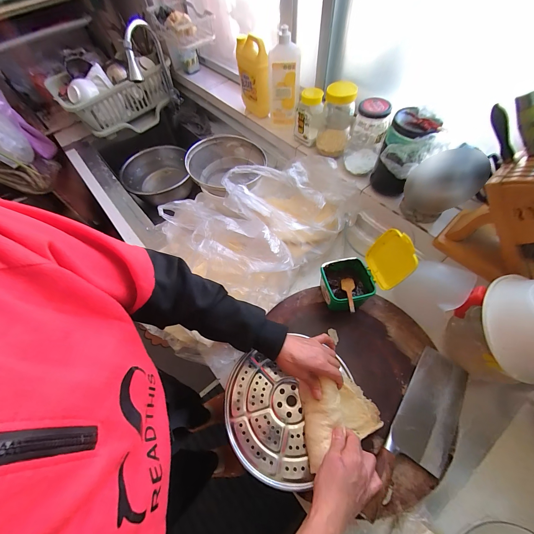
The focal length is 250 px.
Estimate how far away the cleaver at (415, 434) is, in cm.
42.2
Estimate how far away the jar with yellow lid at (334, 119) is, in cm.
65.7
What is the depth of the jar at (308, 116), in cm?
71.4
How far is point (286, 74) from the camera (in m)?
0.662
